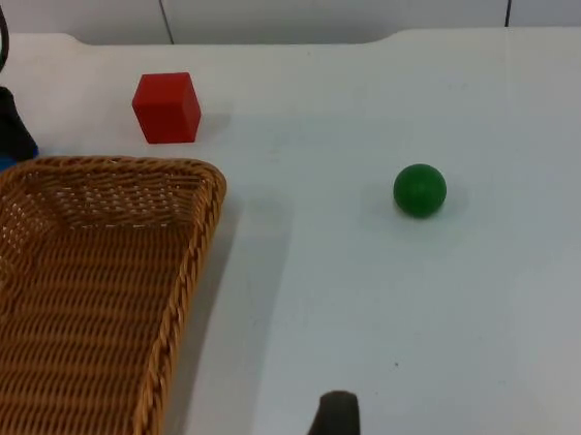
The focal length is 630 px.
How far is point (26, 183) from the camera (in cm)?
51.8
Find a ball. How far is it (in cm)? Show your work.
Position in the image: (421, 190)
Endpoints: (419, 163), (419, 218)
Apparent size = 218 - 163 = 55 px
Real size ≈ 4.5 cm
Depth = focal length * real size / apparent size = 630 * 4.5 / 55 = 51.5 cm
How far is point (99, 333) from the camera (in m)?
0.467
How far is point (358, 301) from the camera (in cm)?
48.6
